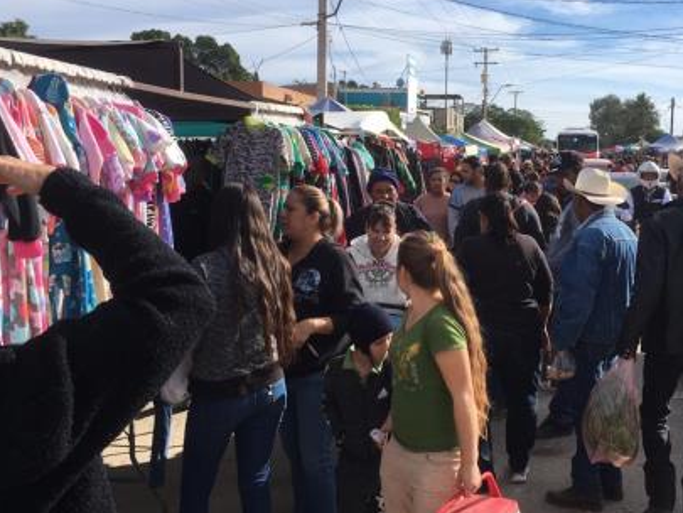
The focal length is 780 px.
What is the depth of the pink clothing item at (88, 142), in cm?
335.0
